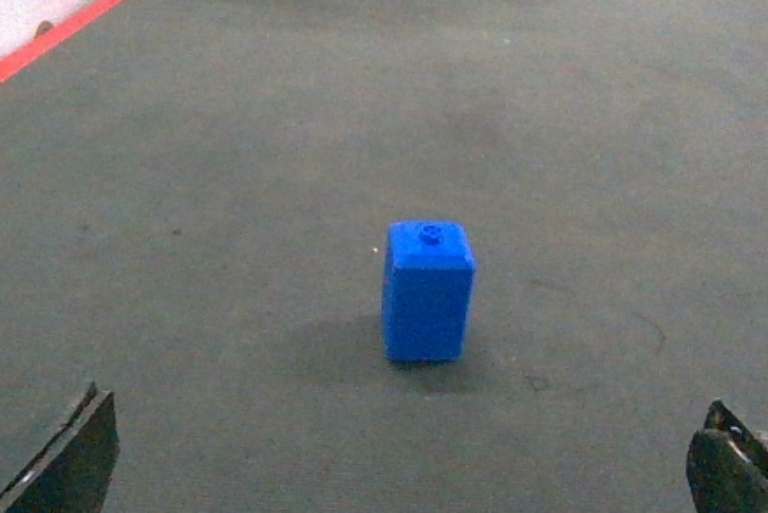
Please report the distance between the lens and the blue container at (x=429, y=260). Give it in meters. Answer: around 0.390 m
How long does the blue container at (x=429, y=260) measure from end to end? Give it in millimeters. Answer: around 84 mm
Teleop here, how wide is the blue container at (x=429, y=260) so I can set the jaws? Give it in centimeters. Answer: around 4.9 cm
